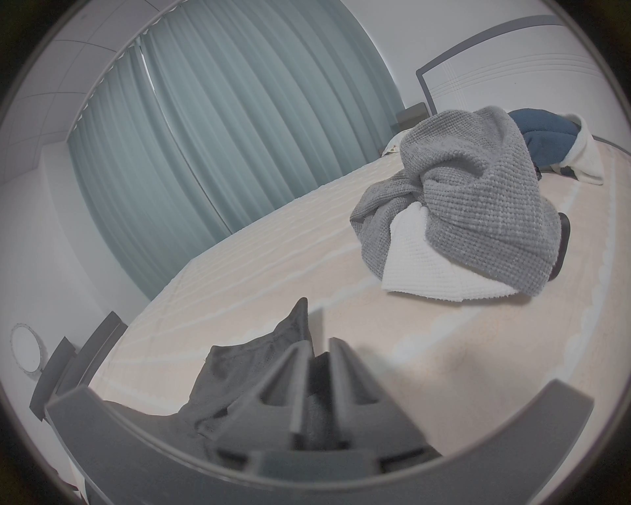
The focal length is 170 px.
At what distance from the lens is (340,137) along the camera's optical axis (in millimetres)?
1085

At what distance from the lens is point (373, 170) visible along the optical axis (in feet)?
2.099

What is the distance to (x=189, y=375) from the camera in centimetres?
14.7

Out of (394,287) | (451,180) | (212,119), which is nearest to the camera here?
(451,180)

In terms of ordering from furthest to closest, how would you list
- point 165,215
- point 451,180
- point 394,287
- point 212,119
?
1. point 165,215
2. point 212,119
3. point 394,287
4. point 451,180

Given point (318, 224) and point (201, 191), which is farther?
point (201, 191)

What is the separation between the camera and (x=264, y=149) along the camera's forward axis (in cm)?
107.5

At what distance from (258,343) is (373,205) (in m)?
0.201

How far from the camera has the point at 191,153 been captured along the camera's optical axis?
102.2cm

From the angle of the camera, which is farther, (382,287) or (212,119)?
(212,119)

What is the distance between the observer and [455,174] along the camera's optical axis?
3.33 inches

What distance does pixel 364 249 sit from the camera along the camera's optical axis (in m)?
0.185

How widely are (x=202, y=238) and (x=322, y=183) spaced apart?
44.89 inches

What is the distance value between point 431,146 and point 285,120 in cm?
125.5

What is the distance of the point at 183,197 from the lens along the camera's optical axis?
117.9cm

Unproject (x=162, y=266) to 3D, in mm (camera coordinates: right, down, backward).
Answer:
(-1686, 145, -1486)

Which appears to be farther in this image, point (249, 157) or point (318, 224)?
point (249, 157)

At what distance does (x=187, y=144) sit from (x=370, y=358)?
1.644m

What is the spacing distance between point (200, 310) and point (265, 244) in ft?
0.748

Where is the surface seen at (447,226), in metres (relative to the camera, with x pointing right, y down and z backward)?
(0.077, -0.016, -0.083)

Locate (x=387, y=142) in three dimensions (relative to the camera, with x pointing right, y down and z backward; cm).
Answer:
(59.4, -90.5, -116.4)

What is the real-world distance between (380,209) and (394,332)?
0.461ft

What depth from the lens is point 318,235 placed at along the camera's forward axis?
12.78 inches
